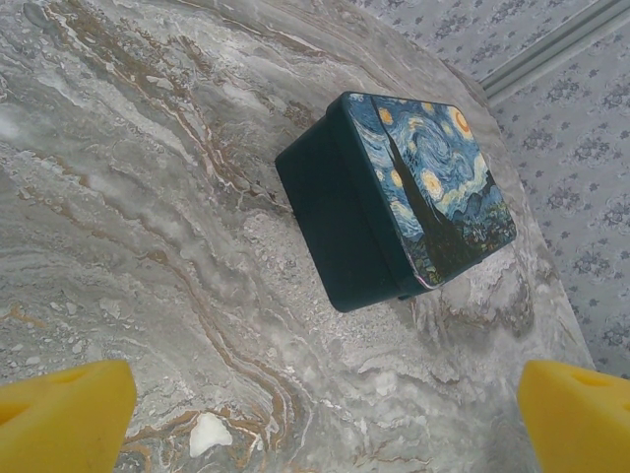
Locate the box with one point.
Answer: (394,197)
